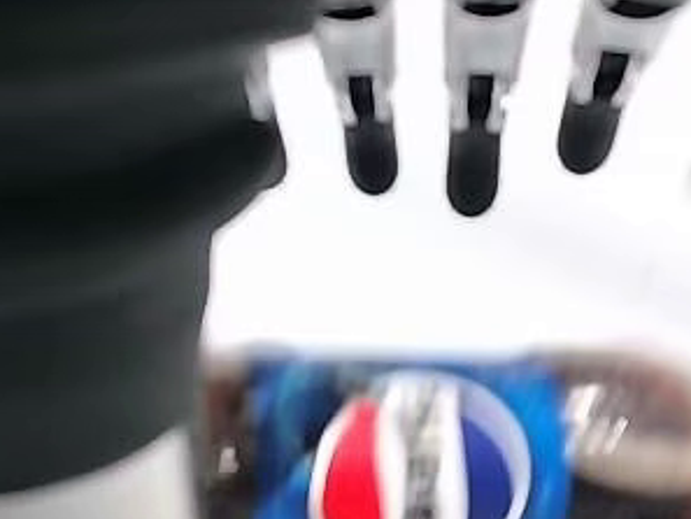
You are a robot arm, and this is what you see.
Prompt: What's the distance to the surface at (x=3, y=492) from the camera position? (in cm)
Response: ~7.0 cm

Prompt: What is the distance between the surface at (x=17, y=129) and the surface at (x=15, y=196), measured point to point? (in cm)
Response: ~0.6 cm

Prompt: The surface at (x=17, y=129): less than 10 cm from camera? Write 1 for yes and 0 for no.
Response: 1

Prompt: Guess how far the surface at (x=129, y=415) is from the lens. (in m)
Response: ~0.070 m

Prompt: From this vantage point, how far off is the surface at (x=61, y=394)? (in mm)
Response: ~65 mm

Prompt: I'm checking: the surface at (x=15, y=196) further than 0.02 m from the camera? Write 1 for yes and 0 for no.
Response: 1

